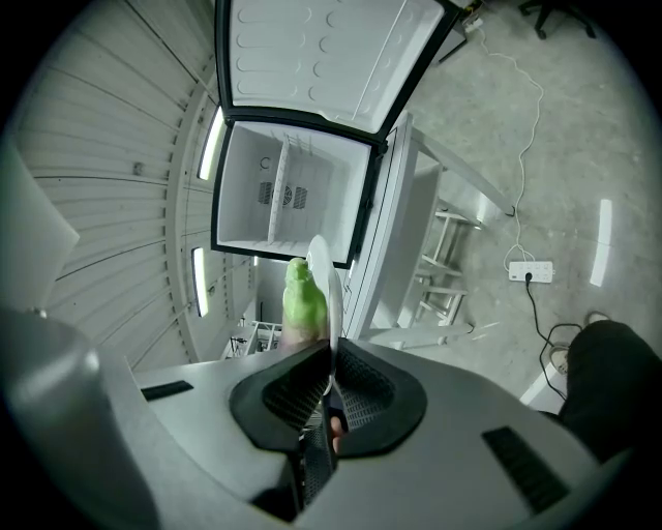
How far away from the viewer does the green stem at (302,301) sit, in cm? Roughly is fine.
11
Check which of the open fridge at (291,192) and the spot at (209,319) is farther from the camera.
spot at (209,319)
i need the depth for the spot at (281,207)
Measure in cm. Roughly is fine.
59
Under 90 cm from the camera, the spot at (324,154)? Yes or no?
yes
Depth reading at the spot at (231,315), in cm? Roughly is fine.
380
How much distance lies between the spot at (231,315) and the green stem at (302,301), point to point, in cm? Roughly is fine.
487
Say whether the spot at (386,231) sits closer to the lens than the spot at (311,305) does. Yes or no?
no
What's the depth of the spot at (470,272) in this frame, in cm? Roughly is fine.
77
